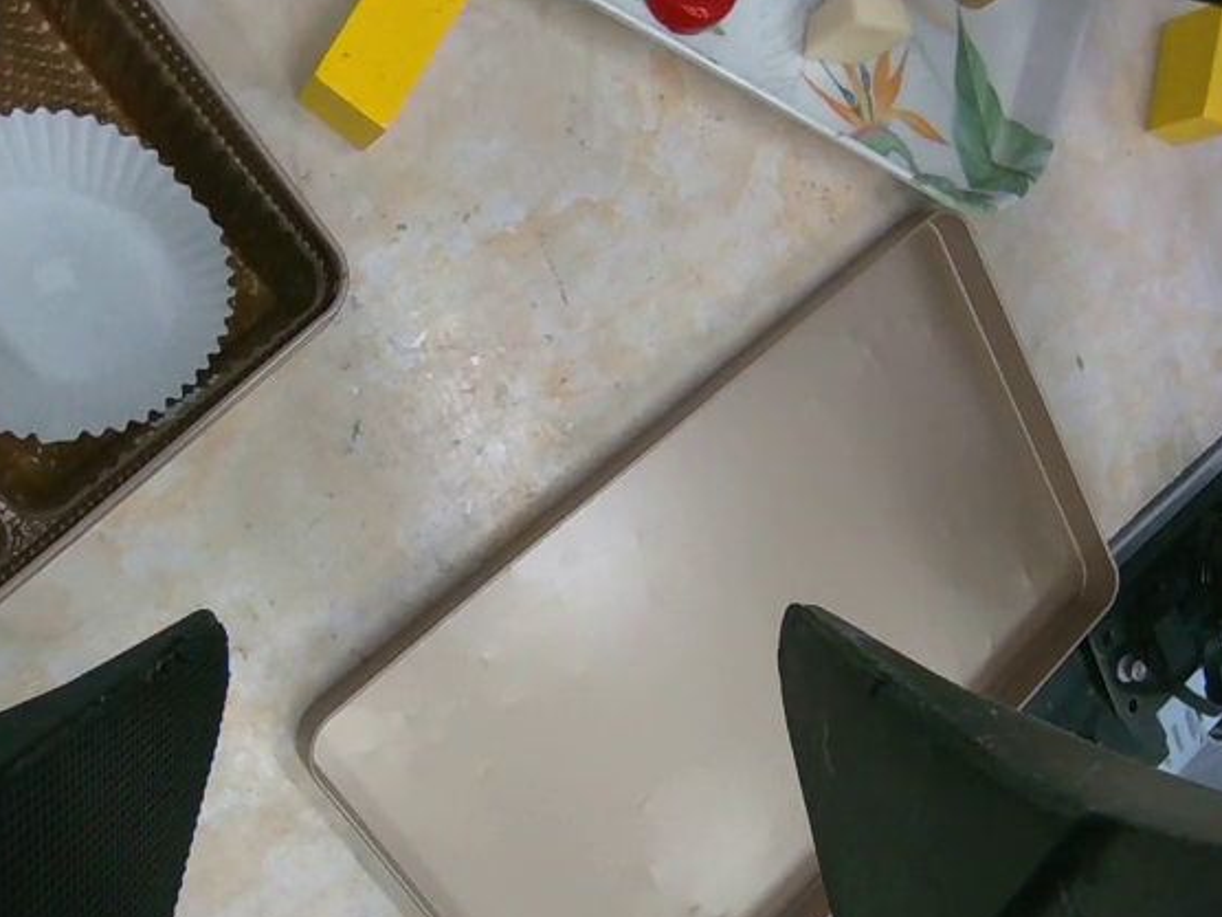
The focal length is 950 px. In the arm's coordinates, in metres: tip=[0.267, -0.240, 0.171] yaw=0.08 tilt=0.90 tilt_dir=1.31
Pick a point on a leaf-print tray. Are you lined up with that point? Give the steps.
Leaf-print tray: at (943, 111)
Where the gripper would land if it went straight down: (303, 553)
Gap right in the picture: about 0.251 m
Gap up in the picture: about 0.170 m
Picture right, in the arm's axes = (cos(yaw), sin(yaw)) = (cos(0.08), sin(0.08)) = (0.997, 0.080)
Picture up, in the arm's axes = (-sin(yaw), cos(yaw)) = (-0.080, 0.997)
Move = gap right * picture right + gap up * picture up = 0.251 * (0.997, 0.080) + 0.170 * (-0.080, 0.997) = (0.237, 0.190) m
Target = tip + move = (0.267, -0.240) + (0.237, 0.190) = (0.504, -0.050) m
Distance to move = sqrt(0.237^2 + 0.190^2) = 0.304 m
Lined up (within 0.02 m)? 0.304 >= 0.02, so no
